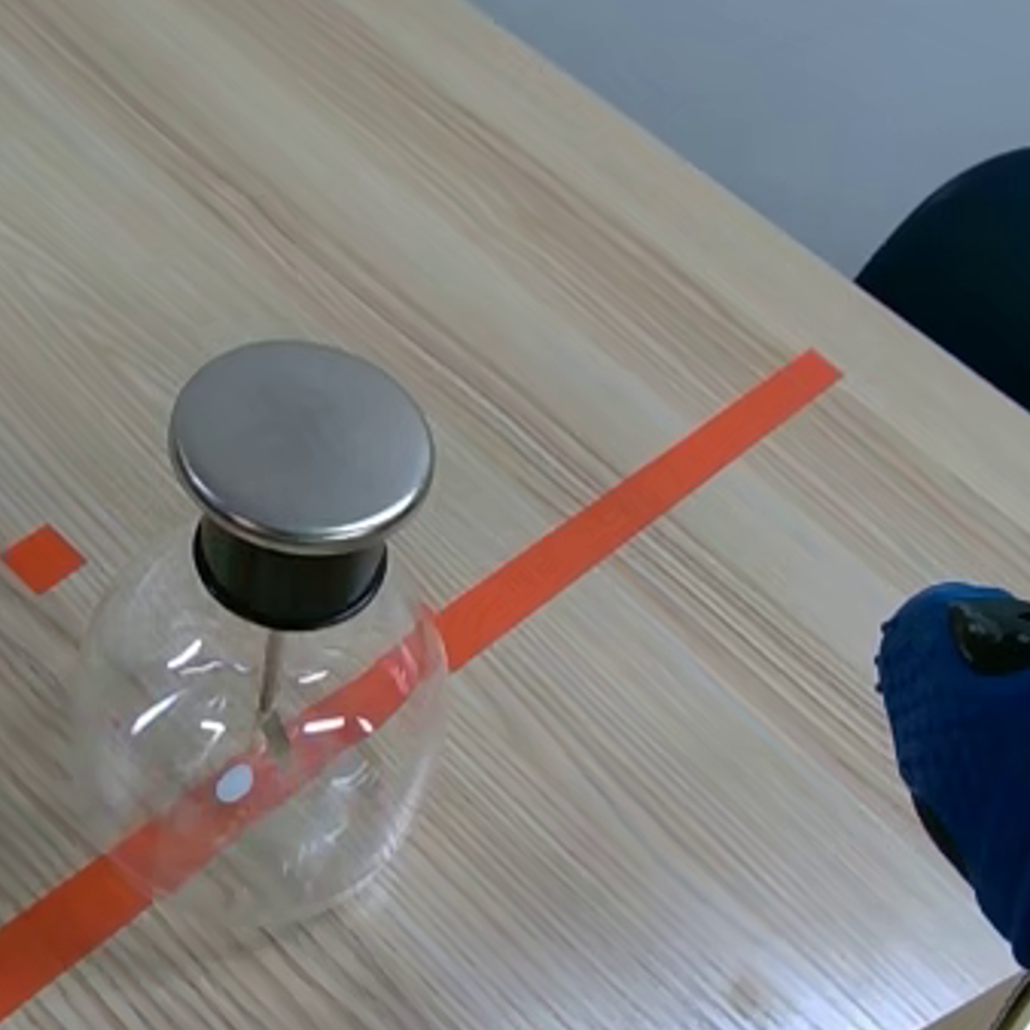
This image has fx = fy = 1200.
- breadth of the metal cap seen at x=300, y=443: 5 centimetres
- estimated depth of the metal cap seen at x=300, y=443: 22 centimetres
